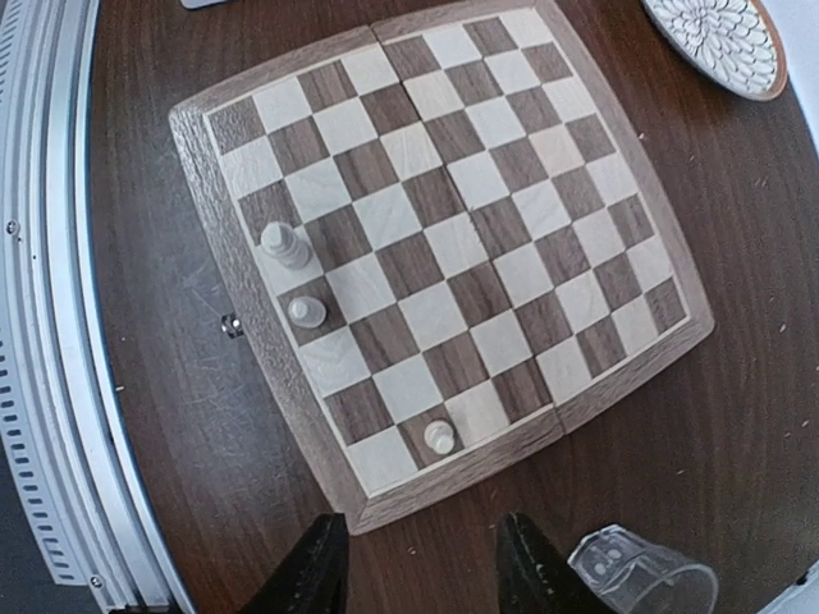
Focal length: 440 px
What's the hand-relative offset to the board at column 502, row 274? In inches, please. Write numbers in words.
=> two inches right, then zero inches up, then seven inches forward
